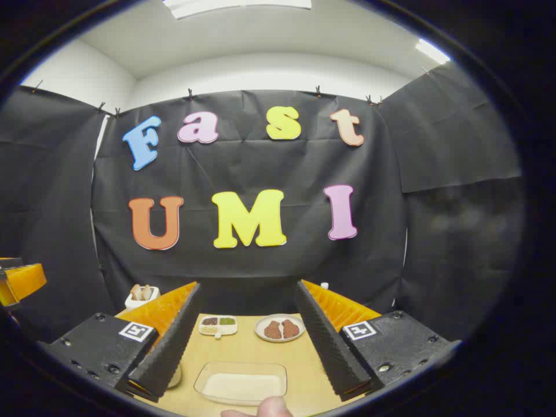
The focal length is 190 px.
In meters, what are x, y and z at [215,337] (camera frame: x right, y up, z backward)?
(-0.206, -0.552, -0.505)

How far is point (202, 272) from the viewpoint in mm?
792

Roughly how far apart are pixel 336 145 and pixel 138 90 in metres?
1.567

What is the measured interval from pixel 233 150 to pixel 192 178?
0.261 m

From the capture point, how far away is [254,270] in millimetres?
835

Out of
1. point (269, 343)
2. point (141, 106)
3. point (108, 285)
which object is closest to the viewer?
point (269, 343)

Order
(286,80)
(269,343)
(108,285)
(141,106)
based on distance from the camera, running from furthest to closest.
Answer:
(286,80)
(141,106)
(108,285)
(269,343)

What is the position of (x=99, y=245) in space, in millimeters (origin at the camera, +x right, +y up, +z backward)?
(-892, -217, -588)

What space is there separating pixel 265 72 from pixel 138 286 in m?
1.676

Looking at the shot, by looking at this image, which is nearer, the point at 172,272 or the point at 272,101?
the point at 172,272

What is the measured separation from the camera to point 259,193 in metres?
0.898

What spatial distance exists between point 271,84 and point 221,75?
1.281 feet

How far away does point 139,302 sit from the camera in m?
0.451

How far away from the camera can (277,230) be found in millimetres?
886

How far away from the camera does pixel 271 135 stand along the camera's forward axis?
0.927 m

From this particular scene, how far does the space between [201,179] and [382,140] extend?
1.151 metres

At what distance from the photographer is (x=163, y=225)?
77.2cm

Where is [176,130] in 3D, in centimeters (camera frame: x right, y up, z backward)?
(-53.3, 49.9, -81.7)

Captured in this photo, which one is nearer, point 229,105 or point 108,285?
point 108,285

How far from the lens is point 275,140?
93.1cm

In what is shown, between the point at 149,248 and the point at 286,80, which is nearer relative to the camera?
the point at 149,248

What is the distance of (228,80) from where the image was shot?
96.1cm

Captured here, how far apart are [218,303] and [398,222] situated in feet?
3.685
